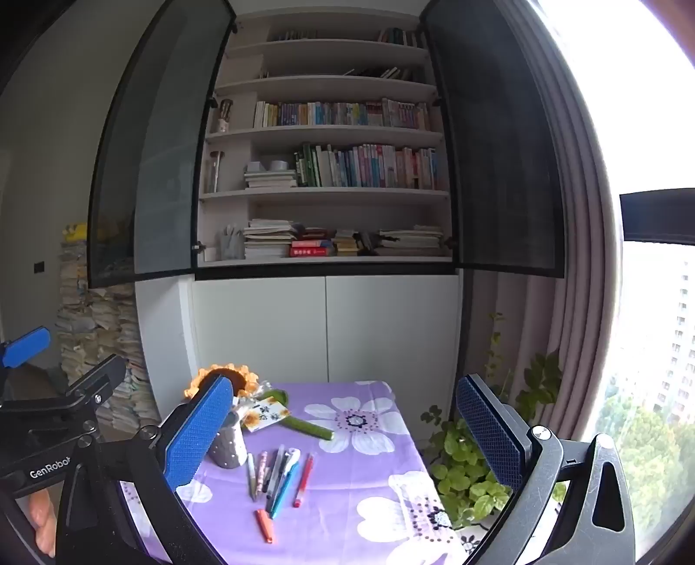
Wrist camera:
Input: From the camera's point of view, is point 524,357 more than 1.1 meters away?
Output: No.
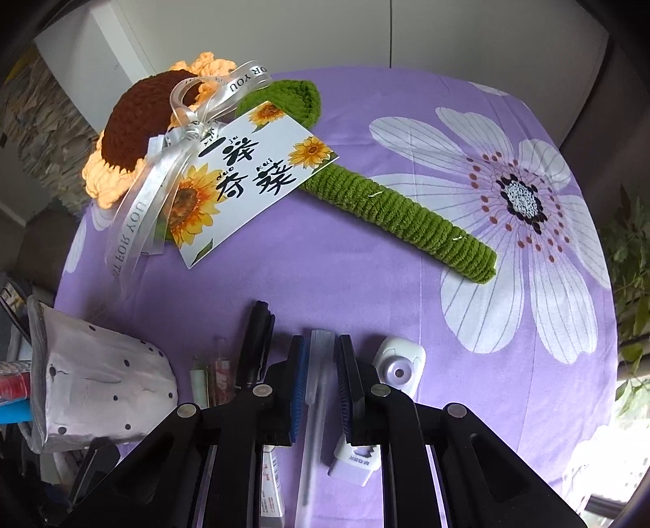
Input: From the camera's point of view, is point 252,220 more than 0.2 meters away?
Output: No.
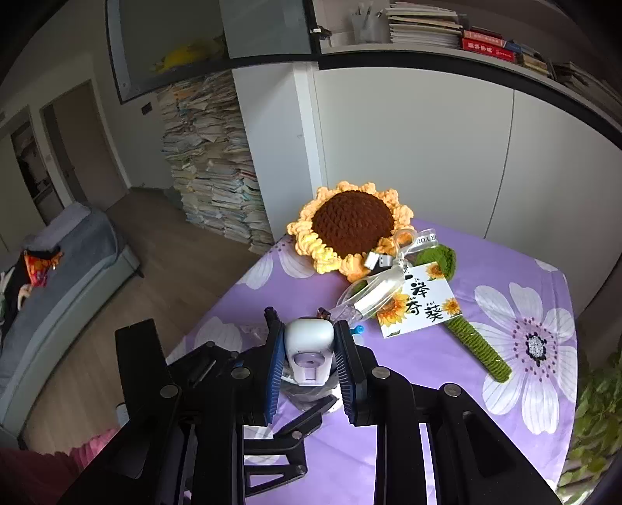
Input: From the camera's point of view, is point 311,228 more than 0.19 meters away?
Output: Yes.
